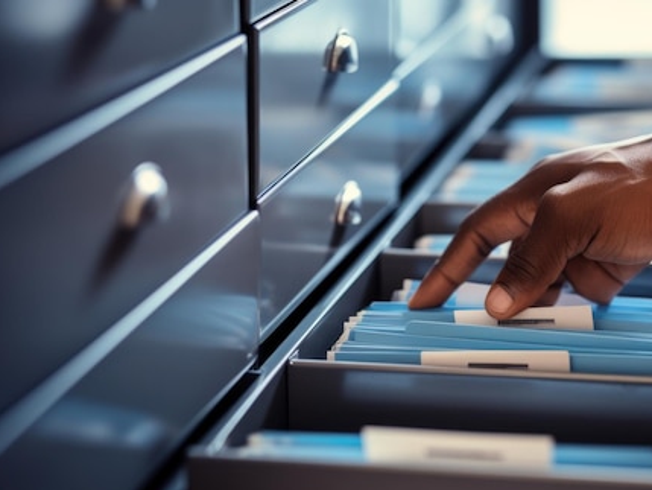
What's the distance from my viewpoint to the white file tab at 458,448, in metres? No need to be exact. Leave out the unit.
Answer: 0.92
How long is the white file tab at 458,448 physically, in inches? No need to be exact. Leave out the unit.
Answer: 3
